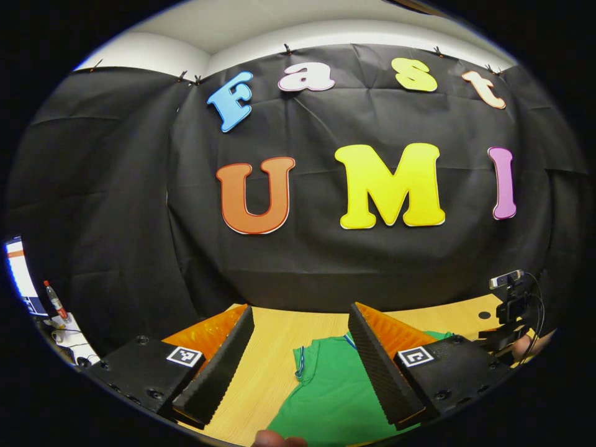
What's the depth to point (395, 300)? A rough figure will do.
Point (395, 300) appears at a camera distance of 571 mm.
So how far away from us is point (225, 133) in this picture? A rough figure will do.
The distance between the lens and point (225, 133) is 712 mm.
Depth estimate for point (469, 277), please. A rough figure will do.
From the lens, point (469, 277) is about 487 mm away.
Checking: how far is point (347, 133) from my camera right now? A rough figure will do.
From the lens, point (347, 133) is about 578 mm away.
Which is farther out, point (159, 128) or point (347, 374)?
Of point (159, 128) and point (347, 374), the more distant from the viewpoint is point (159, 128).
